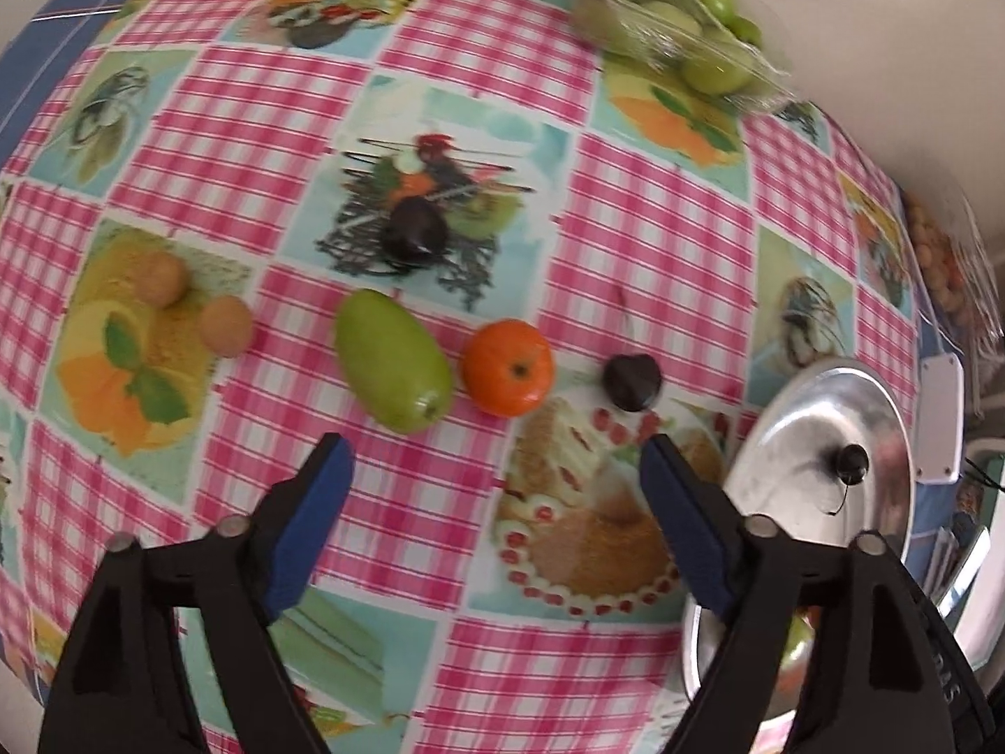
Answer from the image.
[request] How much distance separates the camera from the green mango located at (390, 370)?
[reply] 14.3cm
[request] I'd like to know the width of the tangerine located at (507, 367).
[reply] 3.5cm
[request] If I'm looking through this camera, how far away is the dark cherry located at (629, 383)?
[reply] 17.3cm
